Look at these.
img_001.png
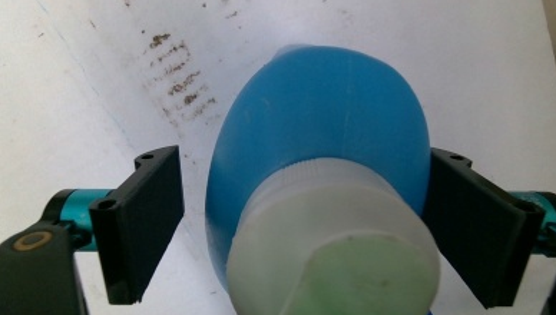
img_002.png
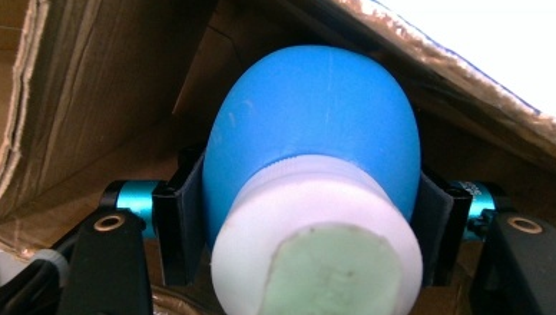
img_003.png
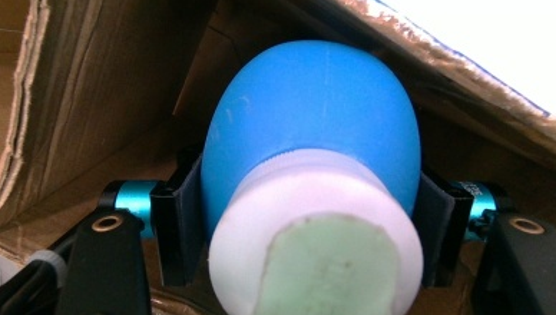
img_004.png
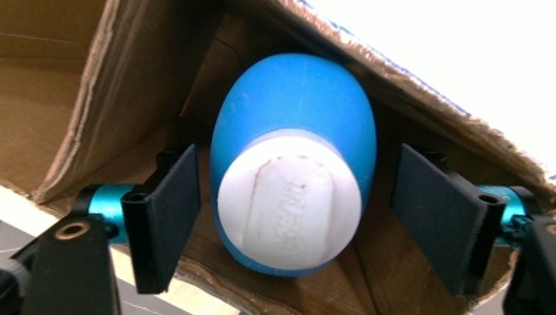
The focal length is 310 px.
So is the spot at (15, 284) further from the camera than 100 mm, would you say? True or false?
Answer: False.
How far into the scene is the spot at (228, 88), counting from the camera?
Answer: 250 mm.
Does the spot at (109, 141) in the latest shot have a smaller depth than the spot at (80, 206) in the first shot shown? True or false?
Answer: False.
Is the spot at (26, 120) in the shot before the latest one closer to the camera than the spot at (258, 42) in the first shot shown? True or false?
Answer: True.
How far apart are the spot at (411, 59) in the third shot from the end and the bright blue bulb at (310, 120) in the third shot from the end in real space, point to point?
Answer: 26 mm.
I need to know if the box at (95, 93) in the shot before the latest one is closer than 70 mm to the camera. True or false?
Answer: False.
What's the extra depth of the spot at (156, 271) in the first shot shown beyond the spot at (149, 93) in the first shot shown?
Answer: 48 mm.
